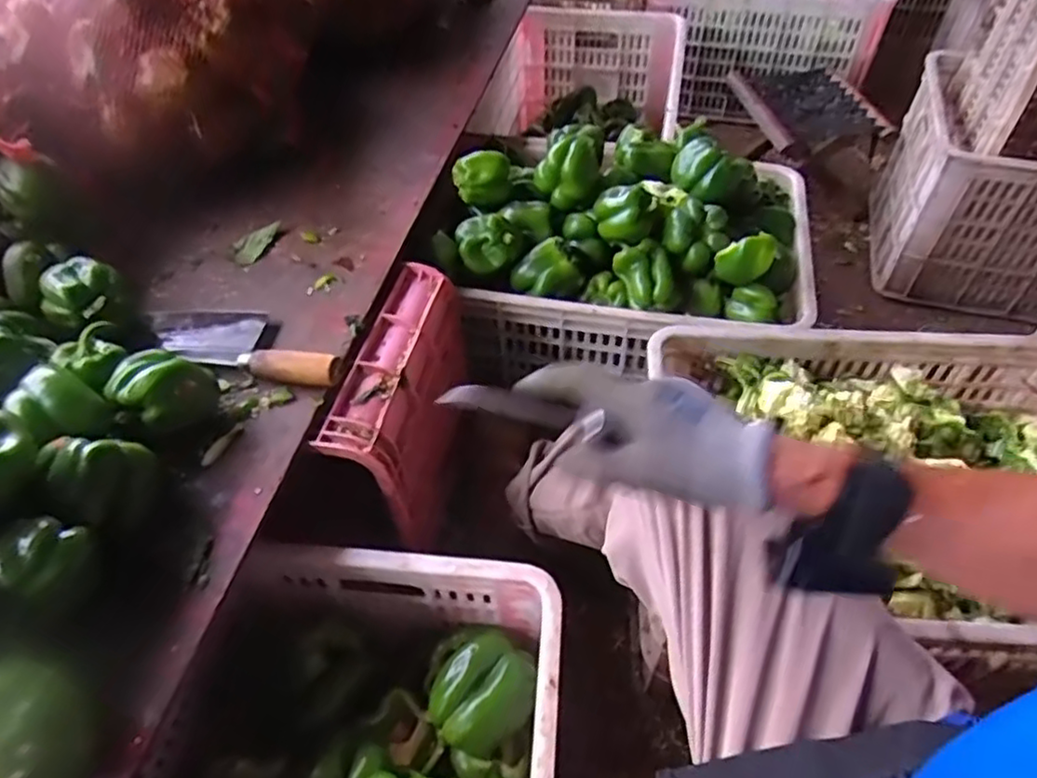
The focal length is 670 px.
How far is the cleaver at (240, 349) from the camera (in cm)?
69.2
